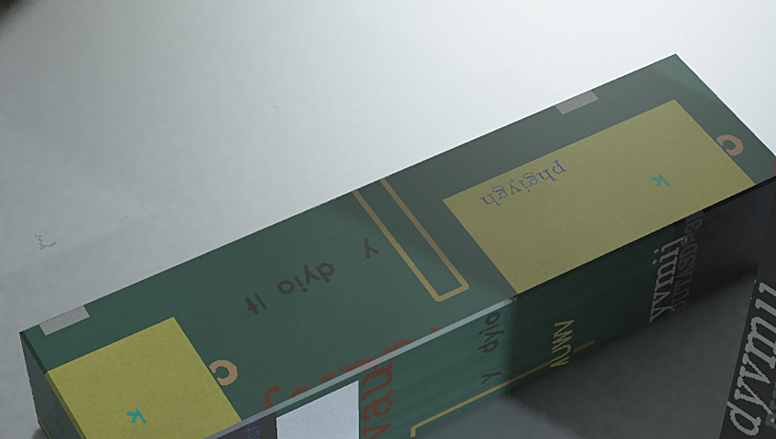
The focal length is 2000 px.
[INFO] the point at (341,335) observed depth: 43.1 cm.
[INFO] the point at (310,385) observed depth: 42.2 cm.
[INFO] the point at (16,344) observed depth: 47.3 cm.
